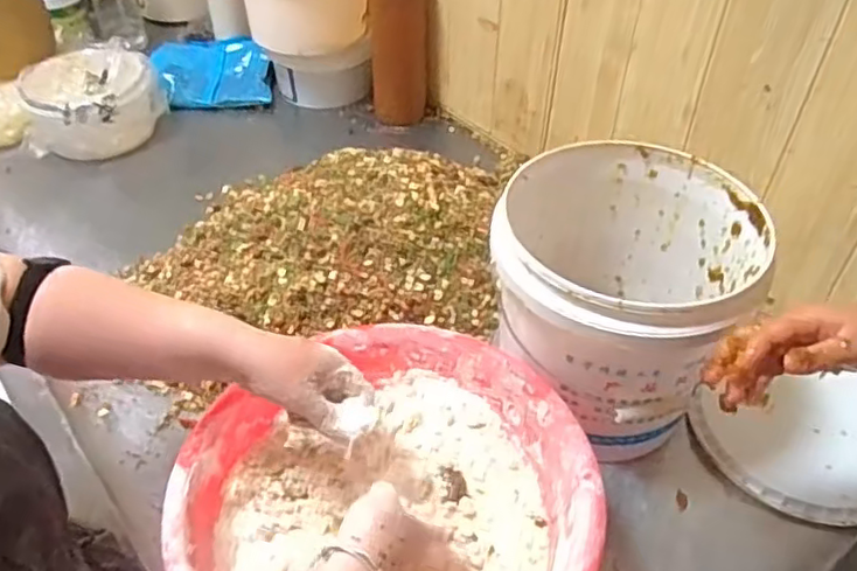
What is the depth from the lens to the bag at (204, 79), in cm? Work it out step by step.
Opposite edges: (154, 71), (270, 67)
Actual span across the view: about 21.8 cm
Span in the image = sqrt((270 - 154)^2 + (71 - 67)^2) = 116 px
Focal length: about 710 px
Depth = focal length * actual span / span in the image = 710 * 21.8 / 116 = 133.4 cm
